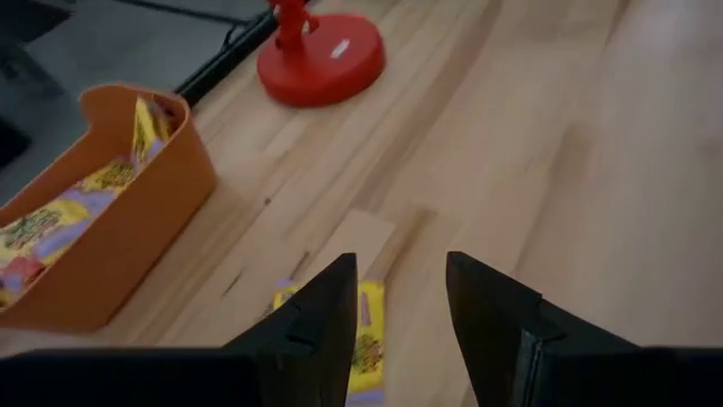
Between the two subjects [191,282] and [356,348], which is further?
[191,282]

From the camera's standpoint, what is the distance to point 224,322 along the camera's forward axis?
0.886 ft

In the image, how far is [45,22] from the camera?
2.753 meters

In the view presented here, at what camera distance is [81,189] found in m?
0.329

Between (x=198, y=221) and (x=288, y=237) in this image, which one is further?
(x=198, y=221)

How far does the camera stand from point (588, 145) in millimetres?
306

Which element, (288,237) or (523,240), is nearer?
(523,240)

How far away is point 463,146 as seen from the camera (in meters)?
0.326

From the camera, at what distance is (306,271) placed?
0.927 ft

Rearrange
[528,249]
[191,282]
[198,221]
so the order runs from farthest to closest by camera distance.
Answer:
[198,221], [191,282], [528,249]

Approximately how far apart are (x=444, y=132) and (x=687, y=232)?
0.194m

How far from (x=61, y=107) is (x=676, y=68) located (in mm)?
2686

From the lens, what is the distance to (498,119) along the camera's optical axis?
1.109ft

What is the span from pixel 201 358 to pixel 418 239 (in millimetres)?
255

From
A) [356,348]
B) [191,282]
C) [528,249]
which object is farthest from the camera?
[191,282]

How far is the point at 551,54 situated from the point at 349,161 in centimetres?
24.1

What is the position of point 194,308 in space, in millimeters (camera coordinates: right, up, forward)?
(-130, -78, 281)

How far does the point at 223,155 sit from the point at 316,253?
6.40 inches

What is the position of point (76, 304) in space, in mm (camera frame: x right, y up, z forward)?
(-200, -68, 251)

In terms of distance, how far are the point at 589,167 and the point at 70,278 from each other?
0.387 metres

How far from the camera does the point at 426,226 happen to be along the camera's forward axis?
287mm

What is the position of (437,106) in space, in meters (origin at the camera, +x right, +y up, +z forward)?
(0.073, 0.099, 0.361)

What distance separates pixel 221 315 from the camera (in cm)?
27.3
